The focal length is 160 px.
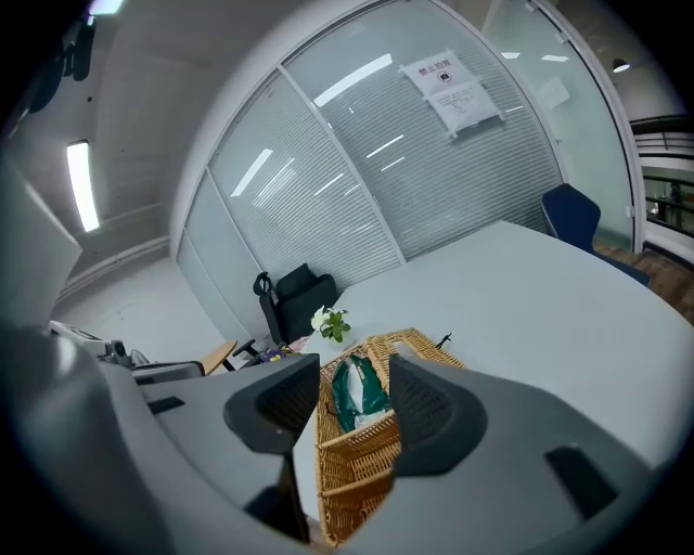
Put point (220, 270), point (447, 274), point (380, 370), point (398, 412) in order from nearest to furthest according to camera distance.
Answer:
point (398, 412) < point (380, 370) < point (447, 274) < point (220, 270)

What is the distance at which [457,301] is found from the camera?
396 millimetres

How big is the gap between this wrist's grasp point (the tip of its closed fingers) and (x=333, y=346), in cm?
48.1

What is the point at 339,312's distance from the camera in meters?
0.466

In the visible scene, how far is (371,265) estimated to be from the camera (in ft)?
3.280

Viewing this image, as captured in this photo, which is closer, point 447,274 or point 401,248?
point 447,274

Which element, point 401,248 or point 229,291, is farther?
point 229,291

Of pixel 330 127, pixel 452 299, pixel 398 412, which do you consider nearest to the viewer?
pixel 398 412

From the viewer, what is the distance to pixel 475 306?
1.119 feet

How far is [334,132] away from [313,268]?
87.5 centimetres

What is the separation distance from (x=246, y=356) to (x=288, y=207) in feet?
8.737

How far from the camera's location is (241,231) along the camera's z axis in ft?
4.140

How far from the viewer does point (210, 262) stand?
1.642 meters

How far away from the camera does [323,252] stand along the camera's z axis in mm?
1072

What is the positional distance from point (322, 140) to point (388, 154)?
398 millimetres

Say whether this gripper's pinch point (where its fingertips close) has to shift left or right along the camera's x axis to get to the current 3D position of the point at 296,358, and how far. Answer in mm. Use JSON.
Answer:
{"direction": "left", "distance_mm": 28}

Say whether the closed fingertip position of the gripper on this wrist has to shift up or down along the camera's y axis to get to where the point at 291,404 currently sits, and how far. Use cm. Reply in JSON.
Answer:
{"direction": "down", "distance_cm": 1.8}

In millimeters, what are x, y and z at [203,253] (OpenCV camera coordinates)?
(-1845, -277, 1639)

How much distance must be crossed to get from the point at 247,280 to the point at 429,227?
5.361ft

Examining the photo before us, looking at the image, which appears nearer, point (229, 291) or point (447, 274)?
point (447, 274)

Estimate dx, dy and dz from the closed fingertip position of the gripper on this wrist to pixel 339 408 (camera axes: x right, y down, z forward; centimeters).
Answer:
(-1.1, 18.3, 13.6)

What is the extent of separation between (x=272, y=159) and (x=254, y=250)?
0.751 metres

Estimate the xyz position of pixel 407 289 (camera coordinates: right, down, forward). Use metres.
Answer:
(0.222, 0.058, 0.617)

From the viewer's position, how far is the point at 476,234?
671mm

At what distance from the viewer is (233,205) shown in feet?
3.880

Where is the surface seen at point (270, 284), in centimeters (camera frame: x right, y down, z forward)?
(-65.5, 7.8, 126.4)

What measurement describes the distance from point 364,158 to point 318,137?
1.061 feet
